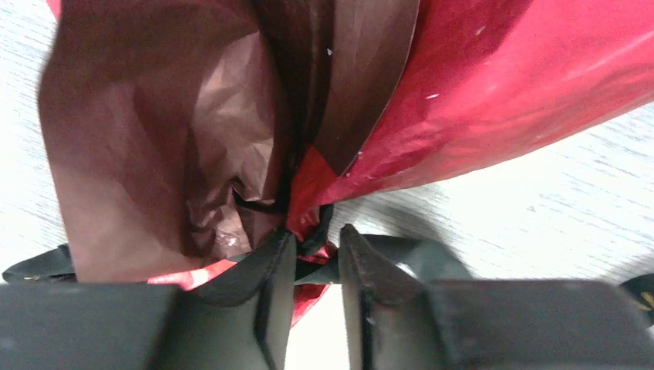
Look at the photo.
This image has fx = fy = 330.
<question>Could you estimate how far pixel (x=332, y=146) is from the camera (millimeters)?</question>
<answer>Relative to the camera, pixel (x=332, y=146) sits at a depth of 123 millimeters.</answer>
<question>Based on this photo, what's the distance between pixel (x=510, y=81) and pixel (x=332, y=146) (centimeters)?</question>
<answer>A string stretched from pixel (x=510, y=81) to pixel (x=332, y=146) would measure 6.0 centimeters.</answer>
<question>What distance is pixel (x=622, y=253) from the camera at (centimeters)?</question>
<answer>The z-distance from the camera to pixel (x=622, y=253) is 15.9 centimeters.</answer>
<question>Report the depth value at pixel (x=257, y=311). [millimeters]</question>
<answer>Measured from the camera, pixel (x=257, y=311) is 67 millimeters away.</answer>
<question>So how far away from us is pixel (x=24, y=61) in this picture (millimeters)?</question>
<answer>The camera is separated from pixel (x=24, y=61) by 171 millimeters.</answer>
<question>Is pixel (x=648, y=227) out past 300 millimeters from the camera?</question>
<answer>nope</answer>
